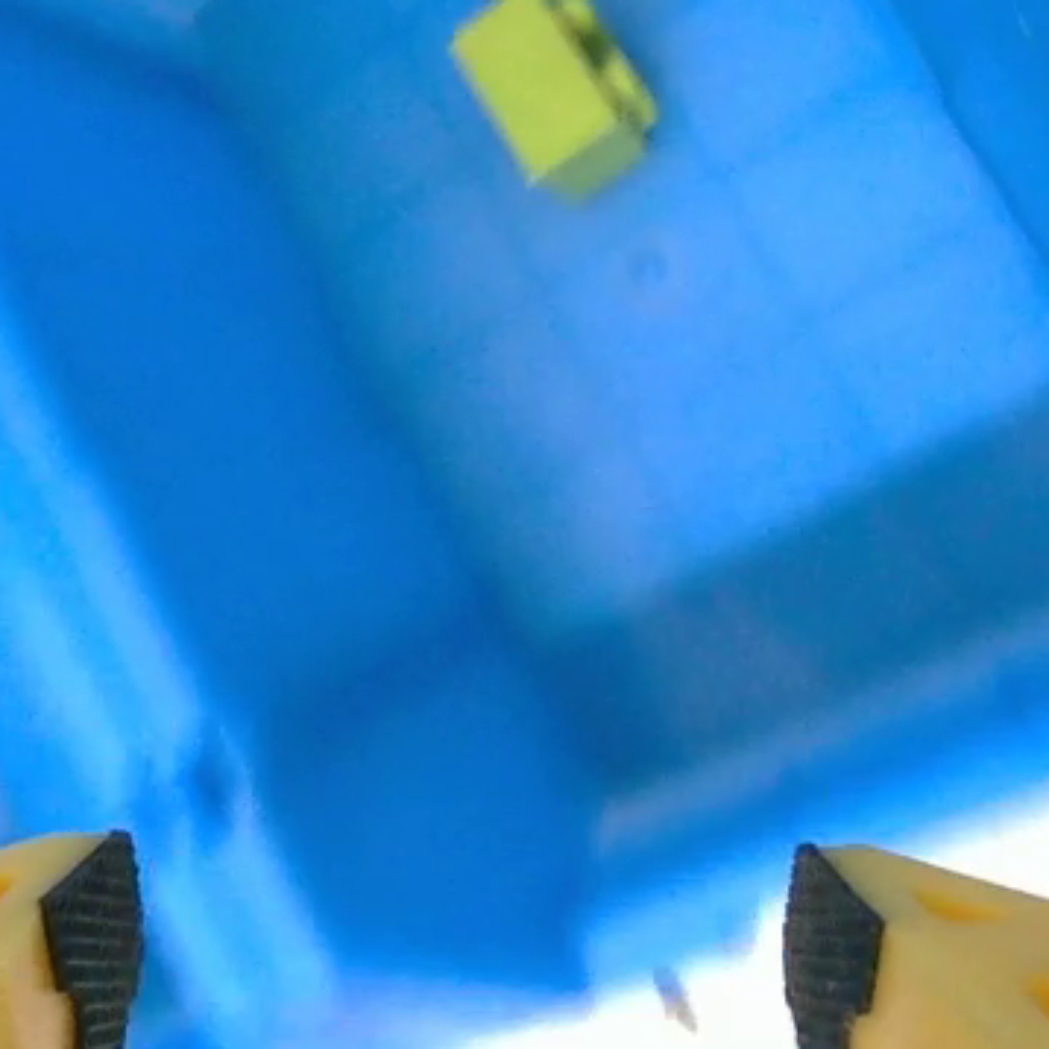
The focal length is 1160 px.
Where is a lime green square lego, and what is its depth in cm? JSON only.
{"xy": [561, 92], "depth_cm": 21.7}
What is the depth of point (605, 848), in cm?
21.6
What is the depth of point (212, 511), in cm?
17.9
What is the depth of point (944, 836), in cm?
17.6
